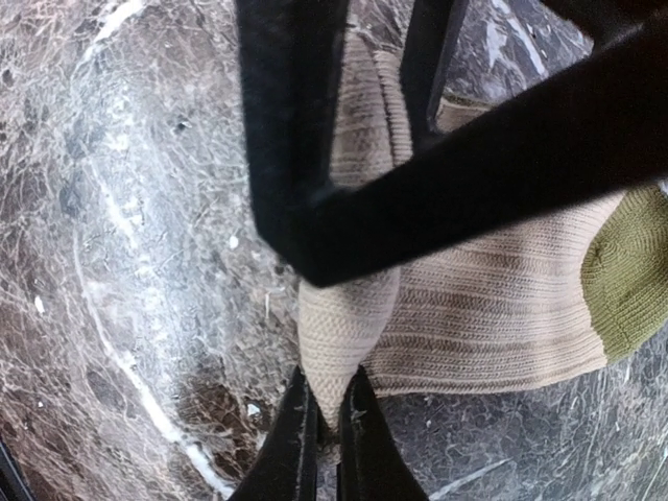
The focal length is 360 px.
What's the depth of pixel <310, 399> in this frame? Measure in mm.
64 millimetres.
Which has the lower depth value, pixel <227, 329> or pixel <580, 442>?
Pixel <227, 329>.
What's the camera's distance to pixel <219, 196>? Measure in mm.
89 millimetres.
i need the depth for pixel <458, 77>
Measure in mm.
98 millimetres.
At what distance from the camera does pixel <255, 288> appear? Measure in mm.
92 millimetres.
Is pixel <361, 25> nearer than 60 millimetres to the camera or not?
No.
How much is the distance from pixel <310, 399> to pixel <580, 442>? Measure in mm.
142 millimetres.
